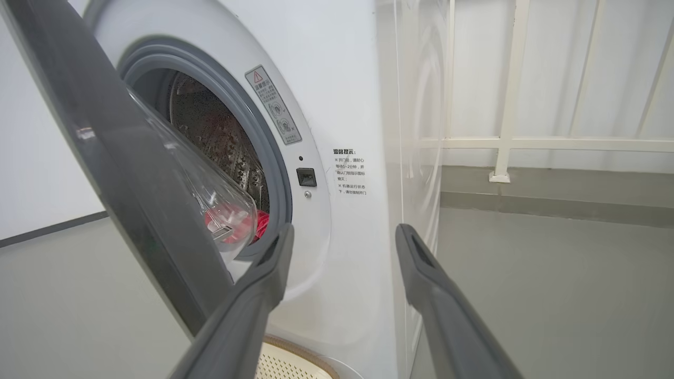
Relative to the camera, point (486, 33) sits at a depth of 78.7 cm.
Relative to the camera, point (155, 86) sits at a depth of 36.4 cm.
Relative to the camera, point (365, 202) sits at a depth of 24.3 cm.
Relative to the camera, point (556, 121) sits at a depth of 83.9 cm.
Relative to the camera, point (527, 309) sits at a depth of 56.3 cm.
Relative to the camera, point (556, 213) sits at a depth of 82.1 cm.
